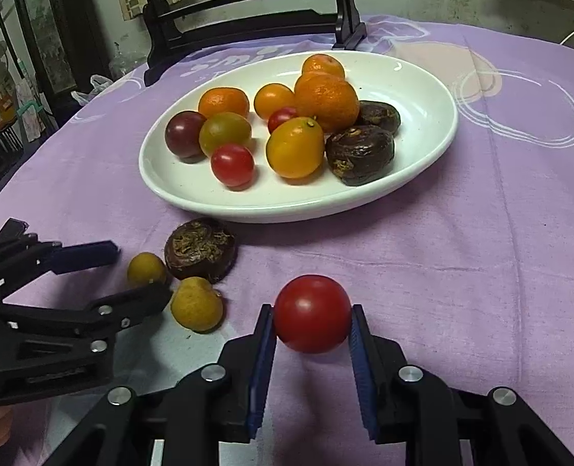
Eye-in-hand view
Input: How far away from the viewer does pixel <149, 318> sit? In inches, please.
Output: 6.7 inches
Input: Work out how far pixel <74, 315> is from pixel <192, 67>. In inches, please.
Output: 18.1 inches
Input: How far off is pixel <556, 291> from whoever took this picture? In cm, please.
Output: 12.0 centimetres
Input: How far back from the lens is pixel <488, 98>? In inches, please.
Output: 9.3 inches
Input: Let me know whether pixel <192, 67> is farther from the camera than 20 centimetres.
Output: yes
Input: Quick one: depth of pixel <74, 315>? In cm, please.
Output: 11.6 centimetres
